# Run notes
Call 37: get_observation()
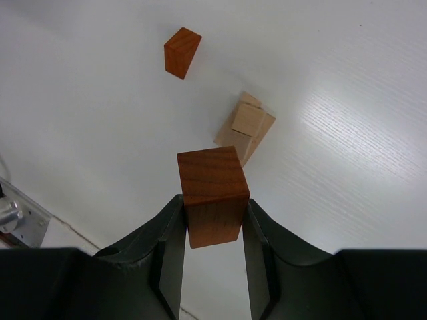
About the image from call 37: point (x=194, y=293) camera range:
16.7in
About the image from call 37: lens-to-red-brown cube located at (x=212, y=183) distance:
4.7in
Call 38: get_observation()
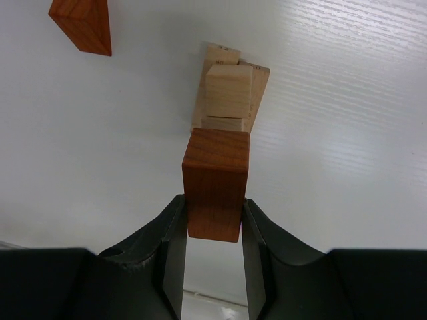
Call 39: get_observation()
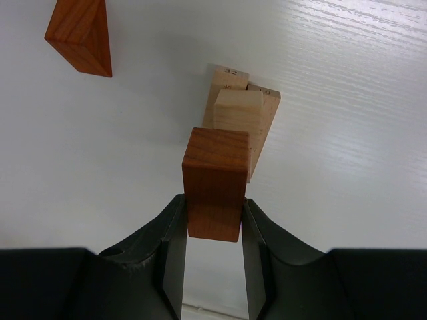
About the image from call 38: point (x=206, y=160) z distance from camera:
4.6in
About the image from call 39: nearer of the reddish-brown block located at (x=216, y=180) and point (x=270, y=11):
the reddish-brown block located at (x=216, y=180)
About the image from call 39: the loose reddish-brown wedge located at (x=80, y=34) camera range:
6.6in
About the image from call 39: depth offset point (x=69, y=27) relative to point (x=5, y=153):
-4.1in
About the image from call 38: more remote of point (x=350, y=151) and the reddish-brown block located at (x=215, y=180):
point (x=350, y=151)
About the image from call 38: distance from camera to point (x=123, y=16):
7.9in
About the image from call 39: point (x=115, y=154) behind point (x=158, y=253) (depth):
7.1in
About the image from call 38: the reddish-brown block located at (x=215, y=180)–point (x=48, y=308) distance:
3.6in
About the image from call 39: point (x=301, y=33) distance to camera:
6.7in
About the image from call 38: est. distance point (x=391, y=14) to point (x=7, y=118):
13.9in
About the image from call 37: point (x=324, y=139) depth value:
12.5in
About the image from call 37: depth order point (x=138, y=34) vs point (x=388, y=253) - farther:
point (x=138, y=34)
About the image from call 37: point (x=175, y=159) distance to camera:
14.8in
